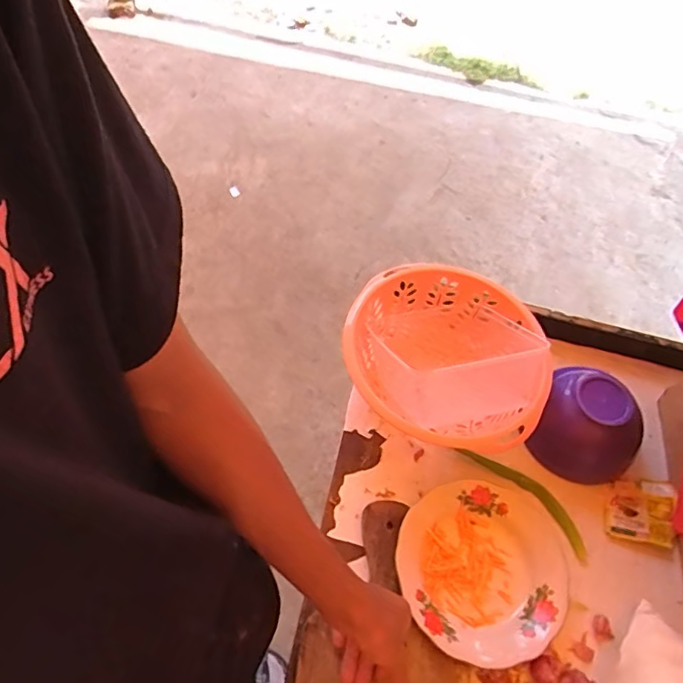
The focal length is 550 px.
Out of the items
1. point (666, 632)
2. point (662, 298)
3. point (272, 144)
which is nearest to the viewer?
point (666, 632)

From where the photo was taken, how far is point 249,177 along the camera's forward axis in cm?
191.4

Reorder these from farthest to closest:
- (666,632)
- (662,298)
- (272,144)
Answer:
(272,144) → (662,298) → (666,632)

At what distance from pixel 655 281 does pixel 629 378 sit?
126.2 cm

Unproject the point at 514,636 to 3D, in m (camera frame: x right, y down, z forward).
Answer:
(0.175, 0.298, 0.559)

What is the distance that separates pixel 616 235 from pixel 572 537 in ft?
5.027

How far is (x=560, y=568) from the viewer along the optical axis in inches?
24.35

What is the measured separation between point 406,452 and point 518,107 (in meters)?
2.075

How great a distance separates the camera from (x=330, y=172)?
1.935 metres

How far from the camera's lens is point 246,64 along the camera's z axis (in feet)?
7.304

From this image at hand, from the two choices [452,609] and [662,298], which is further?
[662,298]

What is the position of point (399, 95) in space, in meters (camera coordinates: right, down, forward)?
(0.225, -0.963, 2.170)

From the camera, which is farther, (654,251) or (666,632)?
(654,251)

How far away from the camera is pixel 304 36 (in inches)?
98.25

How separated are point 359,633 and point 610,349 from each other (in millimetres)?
548

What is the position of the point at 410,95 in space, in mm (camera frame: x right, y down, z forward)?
(272, -965, 2173)

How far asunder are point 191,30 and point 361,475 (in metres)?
2.486

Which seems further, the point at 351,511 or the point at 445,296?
the point at 445,296

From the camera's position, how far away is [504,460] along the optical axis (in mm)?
674

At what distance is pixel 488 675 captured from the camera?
22.06 inches

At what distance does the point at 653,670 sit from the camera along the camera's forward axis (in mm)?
513

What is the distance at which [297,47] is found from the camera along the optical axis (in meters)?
2.231

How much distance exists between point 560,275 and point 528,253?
0.123 meters
